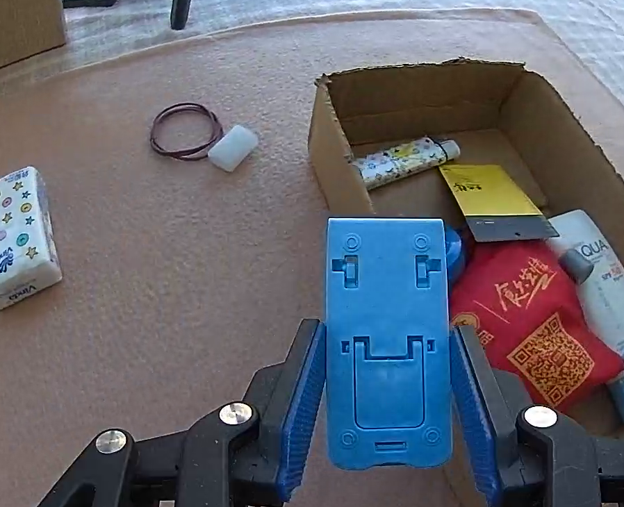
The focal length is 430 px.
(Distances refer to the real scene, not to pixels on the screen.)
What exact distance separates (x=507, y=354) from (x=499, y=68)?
0.708ft

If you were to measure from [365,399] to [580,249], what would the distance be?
21.7cm

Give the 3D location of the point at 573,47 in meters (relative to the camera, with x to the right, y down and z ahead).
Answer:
(0.351, -0.283, 0.457)

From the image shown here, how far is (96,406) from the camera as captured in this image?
20.8 centimetres

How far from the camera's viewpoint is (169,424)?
21.0 cm

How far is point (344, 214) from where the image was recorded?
9.75 inches

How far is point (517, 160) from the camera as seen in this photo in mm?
318

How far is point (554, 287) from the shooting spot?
0.670 ft

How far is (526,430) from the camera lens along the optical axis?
0.224 feet

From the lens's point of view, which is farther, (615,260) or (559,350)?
(615,260)

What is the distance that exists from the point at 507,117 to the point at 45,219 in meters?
0.360

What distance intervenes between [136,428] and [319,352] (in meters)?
0.155

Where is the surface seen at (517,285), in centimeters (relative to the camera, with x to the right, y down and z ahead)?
(10.8, 1.8, 20.9)

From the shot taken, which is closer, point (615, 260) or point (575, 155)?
point (615, 260)

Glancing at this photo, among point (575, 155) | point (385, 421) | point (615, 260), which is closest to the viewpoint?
point (385, 421)

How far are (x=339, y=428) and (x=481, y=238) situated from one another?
155 millimetres

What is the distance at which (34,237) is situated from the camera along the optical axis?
21.9 centimetres

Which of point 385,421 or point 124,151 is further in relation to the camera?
point 124,151

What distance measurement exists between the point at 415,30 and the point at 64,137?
0.358 meters

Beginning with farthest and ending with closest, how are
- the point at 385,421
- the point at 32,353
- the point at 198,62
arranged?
the point at 198,62, the point at 32,353, the point at 385,421

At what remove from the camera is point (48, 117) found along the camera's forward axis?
0.979 feet

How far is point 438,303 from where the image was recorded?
0.377 feet

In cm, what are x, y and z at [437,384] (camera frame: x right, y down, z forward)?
(3.3, 3.6, 10.9)
